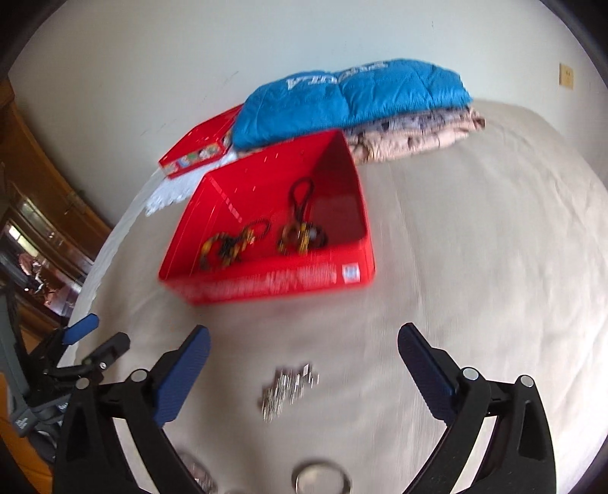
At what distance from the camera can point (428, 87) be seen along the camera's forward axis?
271mm

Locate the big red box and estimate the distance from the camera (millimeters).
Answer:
(266, 281), 226 millimeters

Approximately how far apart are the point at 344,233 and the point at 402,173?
13.8 centimetres

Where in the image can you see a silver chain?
(289,391)

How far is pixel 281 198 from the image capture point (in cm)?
36.0

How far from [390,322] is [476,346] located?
0.09 metres

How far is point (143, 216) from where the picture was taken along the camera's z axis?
55.4cm

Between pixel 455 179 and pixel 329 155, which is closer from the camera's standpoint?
pixel 455 179

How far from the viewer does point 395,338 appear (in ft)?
0.63

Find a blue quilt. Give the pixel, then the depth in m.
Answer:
(353, 102), 0.322 m

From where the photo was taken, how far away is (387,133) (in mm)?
328

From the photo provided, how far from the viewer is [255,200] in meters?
0.38

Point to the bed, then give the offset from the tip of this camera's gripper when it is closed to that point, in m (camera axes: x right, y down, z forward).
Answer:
(475, 235), offset (0.197, -0.063, 0.086)

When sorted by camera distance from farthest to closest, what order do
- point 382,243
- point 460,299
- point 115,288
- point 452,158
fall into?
point 115,288
point 452,158
point 382,243
point 460,299

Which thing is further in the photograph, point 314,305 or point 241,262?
point 241,262

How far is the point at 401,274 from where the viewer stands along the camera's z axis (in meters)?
0.23

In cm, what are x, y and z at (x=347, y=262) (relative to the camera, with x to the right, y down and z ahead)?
(3.8, 0.3, 19.8)

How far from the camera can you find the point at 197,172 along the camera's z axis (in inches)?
19.15

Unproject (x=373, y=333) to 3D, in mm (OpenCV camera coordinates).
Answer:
(65, 69, 201)

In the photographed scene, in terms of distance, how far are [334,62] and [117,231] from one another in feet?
2.74

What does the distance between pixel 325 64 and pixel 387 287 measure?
603 mm
